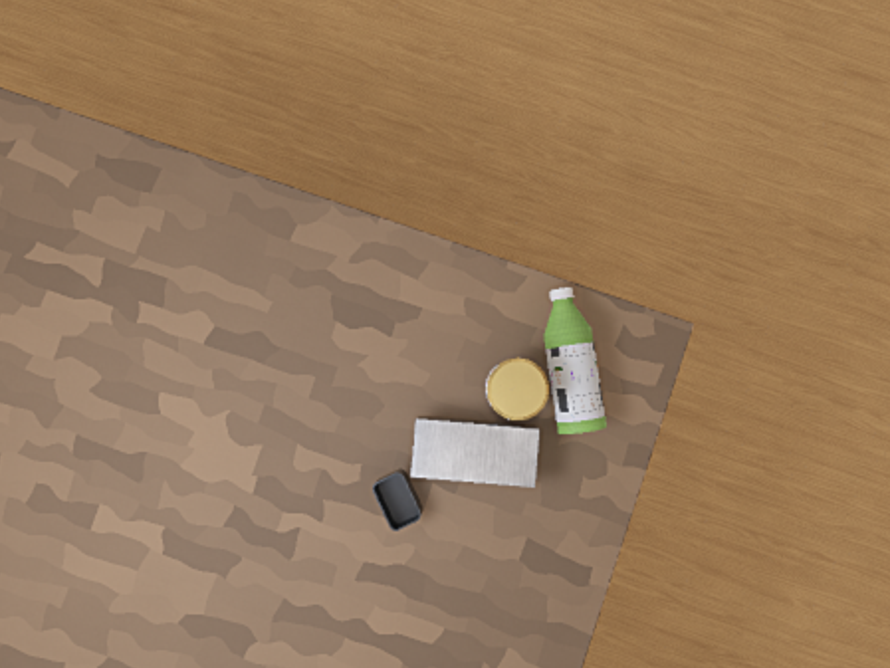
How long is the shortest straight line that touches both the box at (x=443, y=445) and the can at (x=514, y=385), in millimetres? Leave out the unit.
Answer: 11
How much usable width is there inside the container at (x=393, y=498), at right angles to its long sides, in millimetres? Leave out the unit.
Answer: 40
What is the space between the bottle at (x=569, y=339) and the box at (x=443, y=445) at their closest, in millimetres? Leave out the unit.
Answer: 27
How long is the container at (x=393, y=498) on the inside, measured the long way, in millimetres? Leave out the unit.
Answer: 64
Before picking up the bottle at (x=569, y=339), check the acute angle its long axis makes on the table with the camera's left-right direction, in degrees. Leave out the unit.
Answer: 82
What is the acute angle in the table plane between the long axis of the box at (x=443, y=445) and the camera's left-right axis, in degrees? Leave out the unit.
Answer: 5
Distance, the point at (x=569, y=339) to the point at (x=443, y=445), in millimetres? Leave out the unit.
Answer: 208
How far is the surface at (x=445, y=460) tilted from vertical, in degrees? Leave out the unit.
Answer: 90
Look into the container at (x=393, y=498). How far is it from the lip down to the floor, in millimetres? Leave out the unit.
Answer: 32
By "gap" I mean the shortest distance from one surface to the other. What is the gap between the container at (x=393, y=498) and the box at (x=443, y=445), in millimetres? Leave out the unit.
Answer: 12
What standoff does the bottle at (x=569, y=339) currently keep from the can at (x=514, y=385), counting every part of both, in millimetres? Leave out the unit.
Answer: 12
